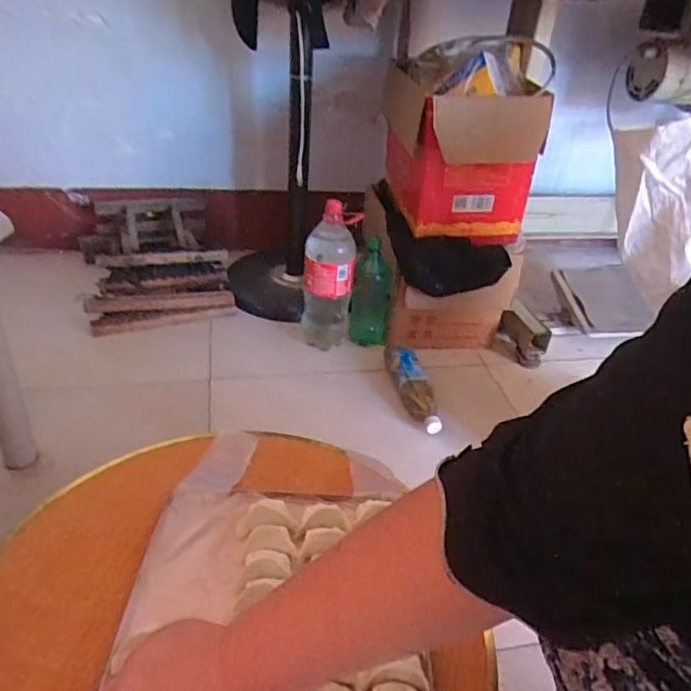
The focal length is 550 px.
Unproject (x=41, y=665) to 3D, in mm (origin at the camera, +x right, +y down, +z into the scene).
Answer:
(-268, 281, 489)

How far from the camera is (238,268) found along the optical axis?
144.8 cm

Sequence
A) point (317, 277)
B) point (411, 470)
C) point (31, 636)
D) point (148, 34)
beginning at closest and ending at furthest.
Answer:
point (31, 636) → point (411, 470) → point (317, 277) → point (148, 34)

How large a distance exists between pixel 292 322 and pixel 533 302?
2.315 ft

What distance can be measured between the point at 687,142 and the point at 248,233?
111.5 cm

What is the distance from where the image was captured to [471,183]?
1.059m

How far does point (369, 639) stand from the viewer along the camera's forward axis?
0.368m

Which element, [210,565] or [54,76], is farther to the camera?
[54,76]

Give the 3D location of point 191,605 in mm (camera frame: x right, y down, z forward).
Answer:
(-150, 254, 542)

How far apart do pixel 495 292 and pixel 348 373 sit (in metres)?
0.351

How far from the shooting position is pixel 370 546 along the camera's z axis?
1.232ft

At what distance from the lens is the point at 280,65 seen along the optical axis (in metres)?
1.219

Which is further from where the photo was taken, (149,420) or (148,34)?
(148,34)

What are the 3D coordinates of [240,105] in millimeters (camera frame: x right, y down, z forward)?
(-264, -602, 1393)

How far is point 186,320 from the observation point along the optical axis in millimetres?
1264

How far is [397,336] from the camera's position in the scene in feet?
4.194

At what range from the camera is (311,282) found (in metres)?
1.140

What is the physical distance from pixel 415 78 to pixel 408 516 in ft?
3.173

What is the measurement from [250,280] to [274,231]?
0.204 metres

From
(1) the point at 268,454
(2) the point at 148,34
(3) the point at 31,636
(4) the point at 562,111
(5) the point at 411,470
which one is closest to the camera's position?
(3) the point at 31,636

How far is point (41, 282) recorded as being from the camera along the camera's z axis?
49.98 inches

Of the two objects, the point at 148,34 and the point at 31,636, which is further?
the point at 148,34

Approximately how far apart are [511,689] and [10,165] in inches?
59.63
